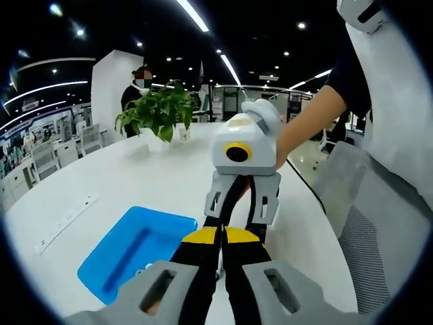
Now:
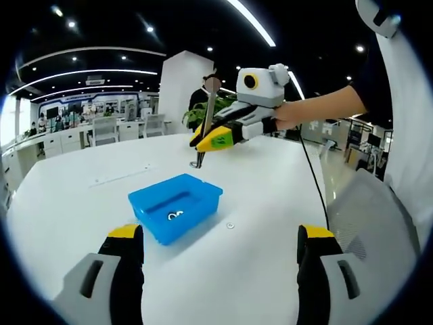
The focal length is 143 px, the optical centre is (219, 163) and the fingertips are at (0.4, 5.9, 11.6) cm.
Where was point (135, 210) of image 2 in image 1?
[93, 292]
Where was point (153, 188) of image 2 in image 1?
[103, 246]
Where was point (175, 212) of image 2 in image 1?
[143, 267]
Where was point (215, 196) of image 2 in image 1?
[185, 228]
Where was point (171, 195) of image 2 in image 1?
[127, 242]
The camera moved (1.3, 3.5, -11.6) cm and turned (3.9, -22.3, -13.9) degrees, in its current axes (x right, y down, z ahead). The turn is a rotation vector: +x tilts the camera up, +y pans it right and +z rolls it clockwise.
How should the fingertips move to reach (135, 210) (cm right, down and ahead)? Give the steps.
In image 1: (93, 292)
Lens distortion: too large to triangulate
Depth by eye ≈ 21.8 cm
Right of the camera ≈ -15.2 cm
Down from the camera ≈ 8.5 cm
Offset = (right, down, depth) - fingertips = (-15.2, 8.5, 21.8) - (0.4, 5.9, 11.6) = (-15.6, 2.6, 10.2) cm
Between the fingers? no
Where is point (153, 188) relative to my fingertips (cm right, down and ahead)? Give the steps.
In image 1: (103, 246)
Lens distortion: too large to triangulate
Depth by eye ≈ 28.5 cm
Right of the camera ≈ -14.2 cm
Down from the camera ≈ 5.4 cm
Offset = (right, down, depth) - fingertips = (-14.2, 5.4, 28.5) - (0.4, 5.9, 11.6) = (-14.6, -0.5, 16.9) cm
Between the fingers? no
